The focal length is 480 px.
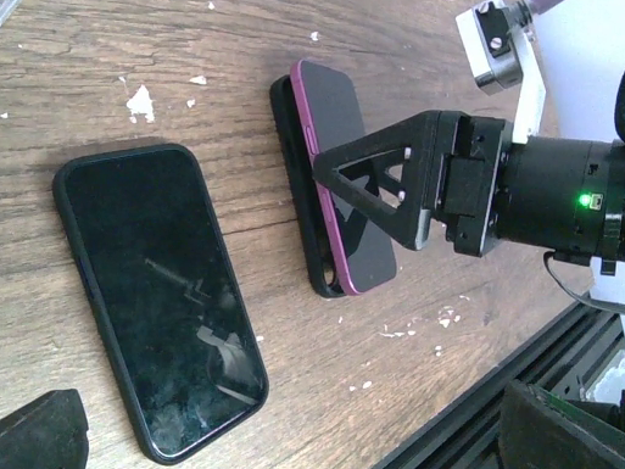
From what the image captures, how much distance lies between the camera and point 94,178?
21.7 centimetres

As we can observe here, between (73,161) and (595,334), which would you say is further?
(595,334)

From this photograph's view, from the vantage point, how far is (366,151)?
25.2 centimetres

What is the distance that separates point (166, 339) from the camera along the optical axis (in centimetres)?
22.8

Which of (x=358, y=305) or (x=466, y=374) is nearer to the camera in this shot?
(x=358, y=305)

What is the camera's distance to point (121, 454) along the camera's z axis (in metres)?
0.215

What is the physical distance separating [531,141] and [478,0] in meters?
0.405

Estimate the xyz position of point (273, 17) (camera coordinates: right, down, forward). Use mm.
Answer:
(-27, -150, 331)

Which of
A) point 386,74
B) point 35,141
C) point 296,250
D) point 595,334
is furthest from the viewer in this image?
point 595,334

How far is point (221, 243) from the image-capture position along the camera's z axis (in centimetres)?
25.8

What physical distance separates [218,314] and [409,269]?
0.191 metres

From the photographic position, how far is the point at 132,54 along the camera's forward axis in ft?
0.830

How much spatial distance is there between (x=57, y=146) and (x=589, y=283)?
26.44 inches

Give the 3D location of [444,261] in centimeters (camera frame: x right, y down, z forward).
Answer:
(11.6, 2.4, 42.7)

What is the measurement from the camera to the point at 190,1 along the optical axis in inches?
11.21

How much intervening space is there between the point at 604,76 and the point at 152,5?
644 millimetres

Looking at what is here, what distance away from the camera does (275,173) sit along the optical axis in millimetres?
309

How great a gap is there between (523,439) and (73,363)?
191 millimetres

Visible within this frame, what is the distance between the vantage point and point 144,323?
0.729 feet

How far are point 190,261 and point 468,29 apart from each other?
184 millimetres

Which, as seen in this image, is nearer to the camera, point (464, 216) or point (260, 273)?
point (464, 216)

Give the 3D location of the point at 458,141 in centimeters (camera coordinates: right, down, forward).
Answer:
(6.8, -4.3, 22.7)

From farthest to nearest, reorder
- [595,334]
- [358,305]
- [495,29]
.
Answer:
1. [595,334]
2. [358,305]
3. [495,29]
